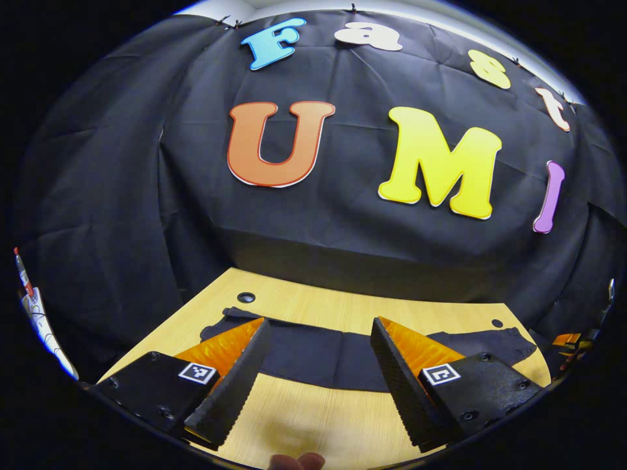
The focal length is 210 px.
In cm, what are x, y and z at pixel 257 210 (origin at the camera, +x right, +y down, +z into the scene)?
(-16.6, -8.2, 59.5)

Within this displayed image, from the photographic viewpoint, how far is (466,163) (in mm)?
432

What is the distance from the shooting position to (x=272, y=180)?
1.862ft

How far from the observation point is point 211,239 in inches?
27.01

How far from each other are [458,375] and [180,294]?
910 mm

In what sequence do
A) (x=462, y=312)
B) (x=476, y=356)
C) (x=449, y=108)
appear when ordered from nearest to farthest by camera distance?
(x=476, y=356) < (x=449, y=108) < (x=462, y=312)

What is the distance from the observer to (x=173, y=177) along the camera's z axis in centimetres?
60.9

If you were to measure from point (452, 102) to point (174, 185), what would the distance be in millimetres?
967

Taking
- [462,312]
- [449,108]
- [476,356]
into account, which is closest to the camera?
[476,356]

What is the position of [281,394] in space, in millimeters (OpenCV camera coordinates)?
(-63, 320, 264)

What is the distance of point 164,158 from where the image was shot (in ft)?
1.897

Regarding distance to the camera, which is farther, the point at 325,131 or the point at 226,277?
the point at 226,277

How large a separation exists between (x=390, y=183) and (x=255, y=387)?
60.3 cm

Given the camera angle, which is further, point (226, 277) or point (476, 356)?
point (226, 277)

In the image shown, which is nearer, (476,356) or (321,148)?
(476,356)

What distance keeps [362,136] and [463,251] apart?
47.2cm

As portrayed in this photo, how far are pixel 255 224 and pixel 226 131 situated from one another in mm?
361

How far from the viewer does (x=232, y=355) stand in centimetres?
8.9

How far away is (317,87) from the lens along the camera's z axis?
1.533 feet

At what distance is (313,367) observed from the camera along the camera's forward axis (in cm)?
33.6

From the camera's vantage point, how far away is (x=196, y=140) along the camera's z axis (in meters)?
0.558

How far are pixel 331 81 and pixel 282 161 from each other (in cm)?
31.9

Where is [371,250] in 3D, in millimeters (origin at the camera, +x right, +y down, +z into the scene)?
(161, 51, 565)
